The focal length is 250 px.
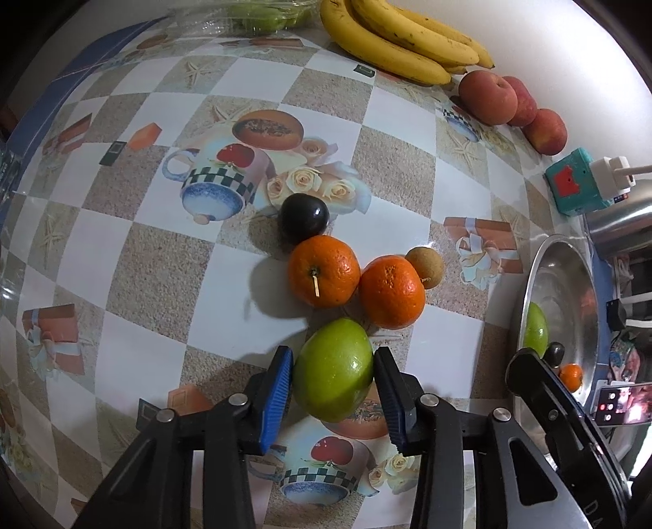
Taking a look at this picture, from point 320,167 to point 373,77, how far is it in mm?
137

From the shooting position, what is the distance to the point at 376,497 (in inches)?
5.17

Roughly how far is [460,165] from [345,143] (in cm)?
10.8

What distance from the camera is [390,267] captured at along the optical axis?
0.393 feet

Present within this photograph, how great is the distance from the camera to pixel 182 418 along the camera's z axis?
2.69 inches

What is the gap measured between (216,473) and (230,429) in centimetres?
1.8

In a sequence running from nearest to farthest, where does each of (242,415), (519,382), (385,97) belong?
(242,415), (519,382), (385,97)

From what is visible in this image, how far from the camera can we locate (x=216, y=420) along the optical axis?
0.065 meters

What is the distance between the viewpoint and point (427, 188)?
0.558 feet

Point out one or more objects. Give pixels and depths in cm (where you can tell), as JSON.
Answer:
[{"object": "green mango", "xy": [333, 374], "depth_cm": 10.3}, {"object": "phone", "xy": [620, 407]}, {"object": "dark plum", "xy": [304, 219], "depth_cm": 12.7}, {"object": "small brown longan", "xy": [424, 263], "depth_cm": 13.6}]

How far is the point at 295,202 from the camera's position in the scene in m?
0.127

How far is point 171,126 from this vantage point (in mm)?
135

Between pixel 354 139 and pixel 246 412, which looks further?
pixel 354 139

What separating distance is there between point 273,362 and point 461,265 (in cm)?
14.7

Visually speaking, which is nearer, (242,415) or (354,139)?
(242,415)

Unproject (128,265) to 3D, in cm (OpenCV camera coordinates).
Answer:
(-12.8, -1.3, 12.0)

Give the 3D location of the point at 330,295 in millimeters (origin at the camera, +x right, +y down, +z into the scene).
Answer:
(0, 4, 118)

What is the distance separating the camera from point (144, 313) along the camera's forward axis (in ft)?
0.393
